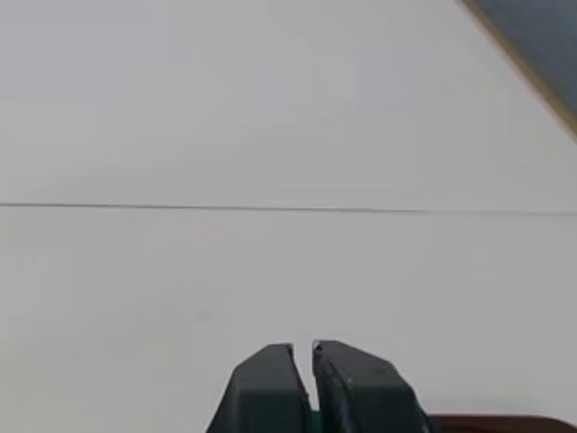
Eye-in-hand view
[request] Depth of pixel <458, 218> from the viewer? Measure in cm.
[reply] 30.4 cm
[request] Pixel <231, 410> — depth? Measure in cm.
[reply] 7.5 cm
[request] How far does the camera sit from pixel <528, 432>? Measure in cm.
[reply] 19.9 cm
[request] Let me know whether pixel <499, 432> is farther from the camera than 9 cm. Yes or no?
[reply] yes
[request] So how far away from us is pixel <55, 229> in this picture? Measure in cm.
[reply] 25.1 cm
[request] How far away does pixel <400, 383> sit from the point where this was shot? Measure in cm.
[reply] 7.9 cm
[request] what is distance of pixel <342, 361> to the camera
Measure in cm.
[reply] 8.5 cm
